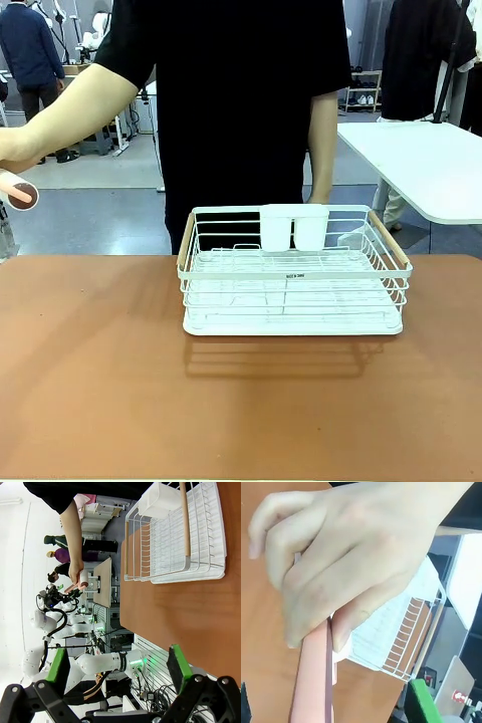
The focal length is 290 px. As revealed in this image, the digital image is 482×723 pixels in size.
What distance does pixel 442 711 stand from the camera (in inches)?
79.93

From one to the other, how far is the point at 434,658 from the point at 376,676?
3.03 meters

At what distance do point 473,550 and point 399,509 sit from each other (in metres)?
1.32

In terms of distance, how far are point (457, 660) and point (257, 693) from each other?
1.71m

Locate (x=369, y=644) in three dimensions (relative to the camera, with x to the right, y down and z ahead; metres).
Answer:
(0.024, 0.126, 0.852)

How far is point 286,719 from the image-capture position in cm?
65.1

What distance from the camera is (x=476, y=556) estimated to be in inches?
57.68

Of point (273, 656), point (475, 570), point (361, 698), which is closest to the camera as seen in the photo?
point (273, 656)

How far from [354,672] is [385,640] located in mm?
156

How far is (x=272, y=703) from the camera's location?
0.60 m

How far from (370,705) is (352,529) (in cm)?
87.1

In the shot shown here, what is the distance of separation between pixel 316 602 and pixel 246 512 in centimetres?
34.5

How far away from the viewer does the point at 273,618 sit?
0.56m

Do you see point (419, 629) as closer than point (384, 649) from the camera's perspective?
No

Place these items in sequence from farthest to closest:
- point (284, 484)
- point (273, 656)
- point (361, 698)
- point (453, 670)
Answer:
point (453, 670) → point (361, 698) → point (273, 656) → point (284, 484)

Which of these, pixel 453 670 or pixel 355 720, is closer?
pixel 355 720

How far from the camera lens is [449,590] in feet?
3.92

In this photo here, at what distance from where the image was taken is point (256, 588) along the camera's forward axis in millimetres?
514

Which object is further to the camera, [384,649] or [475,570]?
[475,570]

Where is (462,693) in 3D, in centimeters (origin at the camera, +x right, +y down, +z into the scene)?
(88.9, 77.5, 230.5)

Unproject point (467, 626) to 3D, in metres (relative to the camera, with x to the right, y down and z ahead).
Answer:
(0.603, 0.133, 1.560)

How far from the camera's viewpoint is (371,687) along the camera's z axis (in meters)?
0.94

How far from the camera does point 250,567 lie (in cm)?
49.5
